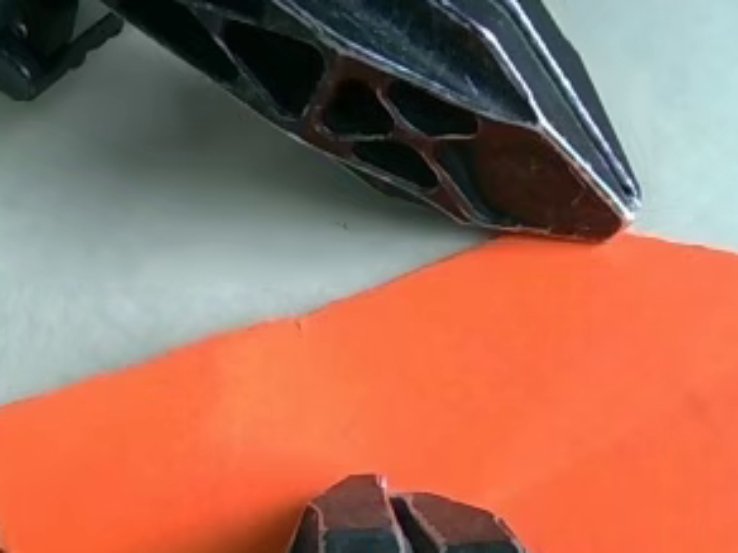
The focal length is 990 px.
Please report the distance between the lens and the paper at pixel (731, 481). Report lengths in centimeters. around 10.6 centimetres
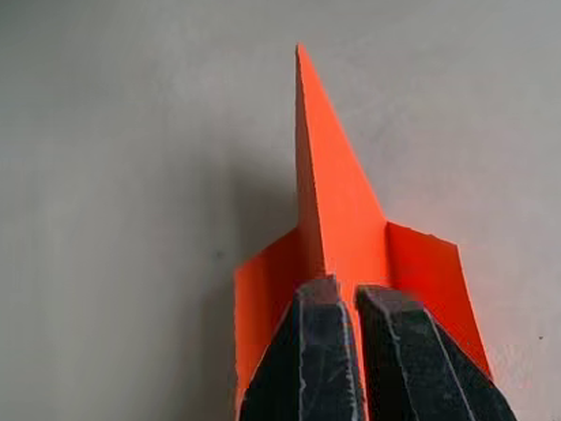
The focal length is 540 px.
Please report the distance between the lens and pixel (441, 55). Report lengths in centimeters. around 21.8 centimetres
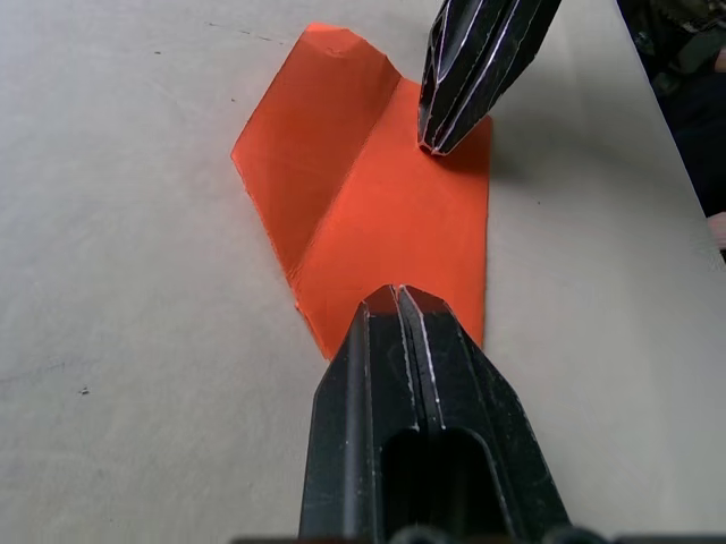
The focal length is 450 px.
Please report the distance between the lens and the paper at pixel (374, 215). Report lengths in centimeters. around 11.7 centimetres
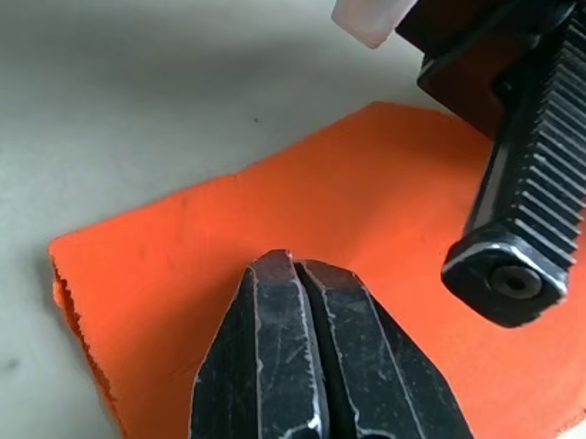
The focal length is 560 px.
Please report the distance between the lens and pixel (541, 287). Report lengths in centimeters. around 6.6 centimetres
